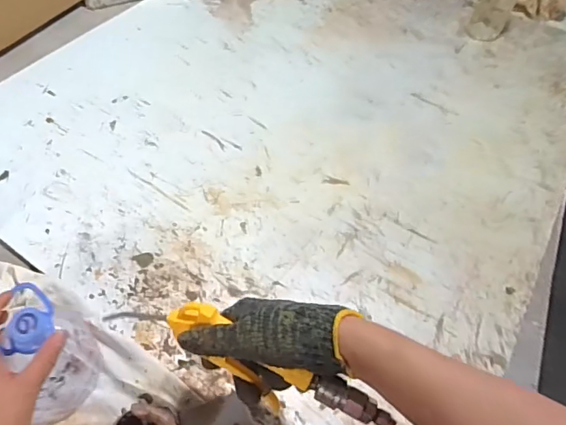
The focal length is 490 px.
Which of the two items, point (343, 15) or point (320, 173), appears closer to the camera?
point (320, 173)

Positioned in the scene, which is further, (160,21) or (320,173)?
(160,21)

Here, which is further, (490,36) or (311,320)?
(490,36)

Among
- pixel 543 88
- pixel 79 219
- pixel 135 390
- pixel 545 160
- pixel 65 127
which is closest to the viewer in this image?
pixel 135 390

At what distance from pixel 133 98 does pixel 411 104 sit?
486 mm

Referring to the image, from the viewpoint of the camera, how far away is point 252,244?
0.652 metres

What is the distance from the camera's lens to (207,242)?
2.097 feet

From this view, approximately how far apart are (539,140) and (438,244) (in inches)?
12.73

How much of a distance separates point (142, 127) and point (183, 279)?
0.920 ft

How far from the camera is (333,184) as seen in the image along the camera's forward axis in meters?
0.755

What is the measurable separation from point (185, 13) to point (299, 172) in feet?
1.574

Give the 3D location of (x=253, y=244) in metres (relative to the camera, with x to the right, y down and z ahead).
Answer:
(-0.042, 0.042, 0.653)

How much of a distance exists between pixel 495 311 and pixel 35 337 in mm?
533

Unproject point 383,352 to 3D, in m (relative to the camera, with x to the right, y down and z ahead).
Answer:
(0.065, 0.097, 0.365)

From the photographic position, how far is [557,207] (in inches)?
31.64

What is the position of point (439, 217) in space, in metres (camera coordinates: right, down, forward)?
(0.212, 0.005, 0.750)

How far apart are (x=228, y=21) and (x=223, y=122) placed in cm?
31.6

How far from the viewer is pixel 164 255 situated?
608mm

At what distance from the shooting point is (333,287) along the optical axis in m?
0.637

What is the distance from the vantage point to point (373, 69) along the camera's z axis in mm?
956

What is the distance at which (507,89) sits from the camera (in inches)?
39.15

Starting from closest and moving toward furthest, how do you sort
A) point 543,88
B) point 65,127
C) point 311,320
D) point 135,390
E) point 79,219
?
point 311,320 < point 135,390 < point 79,219 < point 65,127 < point 543,88

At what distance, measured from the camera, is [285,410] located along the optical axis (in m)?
0.526
